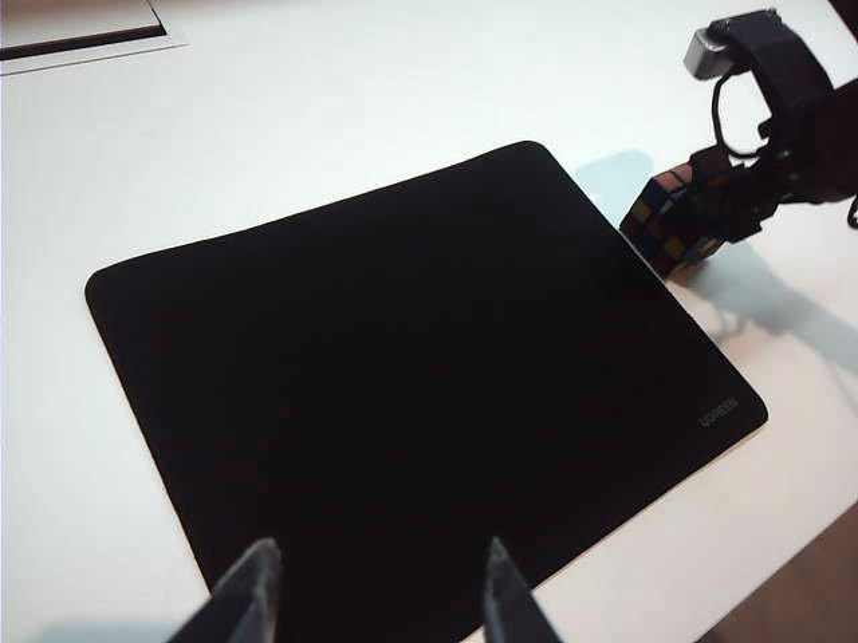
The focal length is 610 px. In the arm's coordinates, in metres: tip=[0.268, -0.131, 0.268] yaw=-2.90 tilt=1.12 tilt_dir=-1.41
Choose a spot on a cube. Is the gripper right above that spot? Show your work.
Cube: at (661, 223)
Where the gripper would land: below the image
Error right in the image ≈ 0.204 m
Error up in the image ≈ 0.300 m
Image right, in the arm's axes = (cos(yaw), sin(yaw)) = (cos(-2.90), sin(-2.90)) = (-0.971, -0.239)
Image up, in the arm's axes = (-sin(yaw), cos(yaw)) = (0.239, -0.971)
Move = error right × image right + error up × image up = 0.204 × (-0.971, -0.239) + 0.300 × (0.239, -0.971) = (-0.126, -0.340) m
Goal = tip + move = (0.268, -0.131) + (-0.126, -0.340) = (0.142, -0.471) m
Length of the move = √((-0.126)² + (-0.340)²) = 0.363 m
Lined up (within 0.02 m)? 0.363 ≥ 0.02, so no
